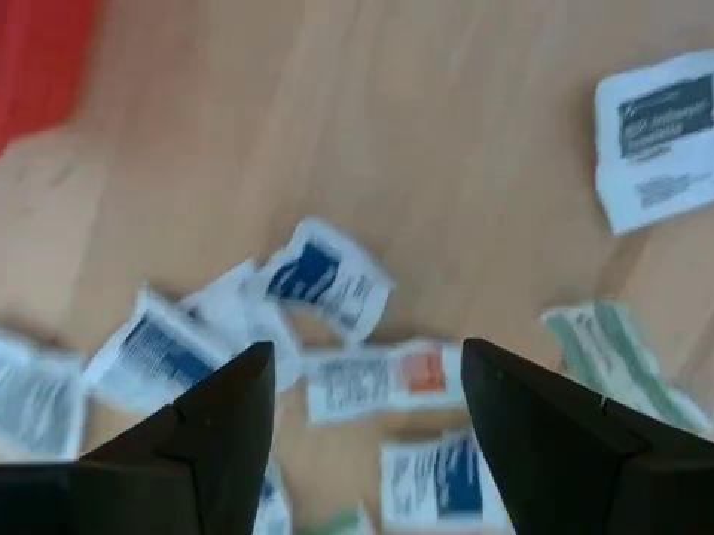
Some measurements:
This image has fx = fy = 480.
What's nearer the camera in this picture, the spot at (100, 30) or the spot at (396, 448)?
It's the spot at (100, 30).
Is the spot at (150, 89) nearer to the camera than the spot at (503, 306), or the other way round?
The spot at (150, 89).
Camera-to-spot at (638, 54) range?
About 17 cm.
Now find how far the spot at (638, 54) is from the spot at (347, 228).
It comes to 12 cm.
